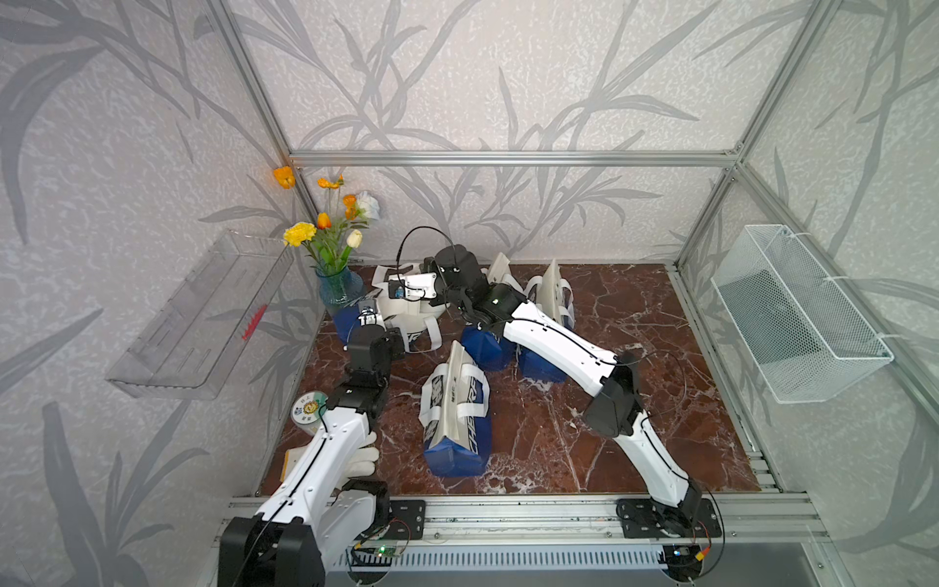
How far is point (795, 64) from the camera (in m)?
0.779
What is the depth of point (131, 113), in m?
0.566
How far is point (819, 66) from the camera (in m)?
0.747
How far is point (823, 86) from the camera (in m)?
0.743
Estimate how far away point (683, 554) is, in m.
0.757
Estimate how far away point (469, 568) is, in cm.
70.5
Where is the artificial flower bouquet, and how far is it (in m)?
(329, 242), 0.932 m
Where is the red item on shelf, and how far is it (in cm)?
(253, 323), 68.6 cm
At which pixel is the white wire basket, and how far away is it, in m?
(820, 353), 0.609 m
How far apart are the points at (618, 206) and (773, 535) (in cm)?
87.3
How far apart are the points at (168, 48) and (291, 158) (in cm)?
32.6
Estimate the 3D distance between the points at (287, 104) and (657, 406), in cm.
117.6
